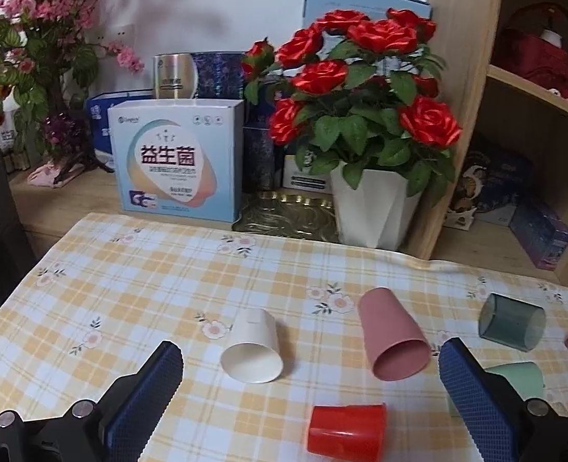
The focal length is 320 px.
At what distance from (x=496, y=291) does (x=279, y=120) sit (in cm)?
46.1

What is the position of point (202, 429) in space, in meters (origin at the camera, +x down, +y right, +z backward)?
(0.194, -0.085, -0.265)

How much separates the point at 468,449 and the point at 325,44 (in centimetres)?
53.9

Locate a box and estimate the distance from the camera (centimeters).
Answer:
(180, 160), 57.4 centimeters

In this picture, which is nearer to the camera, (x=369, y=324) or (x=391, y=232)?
(x=369, y=324)

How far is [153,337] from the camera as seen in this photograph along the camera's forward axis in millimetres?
355

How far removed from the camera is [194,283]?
44.3cm

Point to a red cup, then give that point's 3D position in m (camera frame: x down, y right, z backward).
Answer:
(346, 433), at (0.170, 0.050, -0.226)

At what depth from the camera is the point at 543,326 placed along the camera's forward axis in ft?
1.028

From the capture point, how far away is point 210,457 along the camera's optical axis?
0.240m

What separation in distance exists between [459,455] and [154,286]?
17.68 inches

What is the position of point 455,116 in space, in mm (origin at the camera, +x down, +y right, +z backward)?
(-172, 247, -397)

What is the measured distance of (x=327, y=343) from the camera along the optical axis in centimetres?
36.9

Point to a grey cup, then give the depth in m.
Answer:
[511, 322], 0.341 m

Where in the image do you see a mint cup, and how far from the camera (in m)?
[520, 380], 0.245 m

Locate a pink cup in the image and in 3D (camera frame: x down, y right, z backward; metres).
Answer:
[394, 335], at (0.108, 0.114, -0.304)

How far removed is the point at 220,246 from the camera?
0.520 metres

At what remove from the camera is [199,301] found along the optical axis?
0.415 meters

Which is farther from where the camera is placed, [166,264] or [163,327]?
[166,264]

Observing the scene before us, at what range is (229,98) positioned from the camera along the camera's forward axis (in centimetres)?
60.5

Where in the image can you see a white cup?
[253, 347]

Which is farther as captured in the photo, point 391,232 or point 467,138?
point 391,232

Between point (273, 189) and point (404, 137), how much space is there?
0.446m
